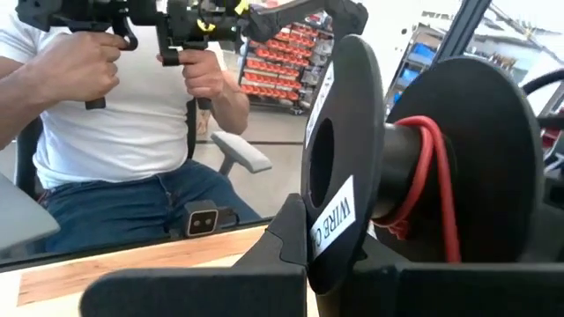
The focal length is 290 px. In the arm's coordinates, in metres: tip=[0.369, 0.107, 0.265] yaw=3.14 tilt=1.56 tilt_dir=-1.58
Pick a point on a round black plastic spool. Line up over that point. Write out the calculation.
Round black plastic spool: pixel (344, 148)
Spot straight below the gripper: (307, 206)
Offset right in the picture: about -0.006 m (measured in the arm's xy plane; from this camera angle, the point appears right of the landing spot)
Offset up in the picture: about -0.026 m (measured in the arm's xy plane; from this camera angle, the point appears above the landing spot)
Picture right, in the arm's axes = (cos(yaw), sin(yaw)) = (cos(3.14), sin(3.14)) = (-1.000, 0.002)
Picture up, in the arm's axes = (-sin(yaw), cos(yaw)) = (-0.002, -1.000)
Move = offset right * picture right + offset up * picture up = -0.006 * (-1.000, 0.002) + (-0.026) * (-0.002, -1.000) = (0.006, 0.026) m
New position = tip + move = (0.369, 0.107) + (0.006, 0.026) = (0.375, 0.133) m
Distance to move = sqrt(0.006^2 + 0.026^2) = 0.027 m
Lined up before the move (within 0.02 m)? 0.027 >= 0.02, so no
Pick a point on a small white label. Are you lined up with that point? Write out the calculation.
Small white label: pixel (337, 217)
Spot straight below the gripper: (307, 206)
Offset right in the picture: about -0.003 m
Offset up in the picture: about -0.036 m
Picture right, in the arm's axes = (cos(yaw), sin(yaw)) = (cos(3.14), sin(3.14)) = (-1.000, 0.002)
Picture up, in the arm's axes = (-sin(yaw), cos(yaw)) = (-0.002, -1.000)
Move = offset right * picture right + offset up * picture up = -0.003 * (-1.000, 0.002) + (-0.036) * (-0.002, -1.000) = (0.003, 0.036) m
New position = tip + move = (0.369, 0.107) + (0.003, 0.036) = (0.372, 0.143) m
Distance to move = sqrt(0.003^2 + 0.036^2) = 0.036 m
Lined up (within 0.02 m)? 0.036 >= 0.02, so no
